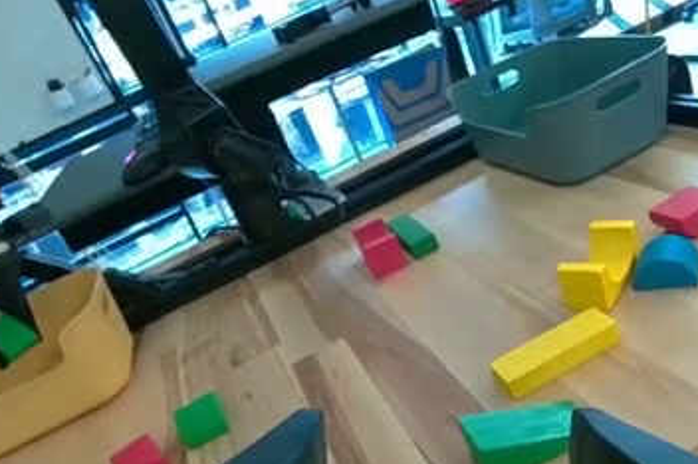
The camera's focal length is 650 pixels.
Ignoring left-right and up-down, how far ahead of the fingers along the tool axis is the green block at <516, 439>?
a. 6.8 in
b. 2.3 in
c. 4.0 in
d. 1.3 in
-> a. 6.8 in
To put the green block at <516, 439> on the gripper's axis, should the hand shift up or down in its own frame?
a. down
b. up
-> a. down
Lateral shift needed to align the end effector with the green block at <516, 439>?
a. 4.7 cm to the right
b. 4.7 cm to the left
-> a. 4.7 cm to the right
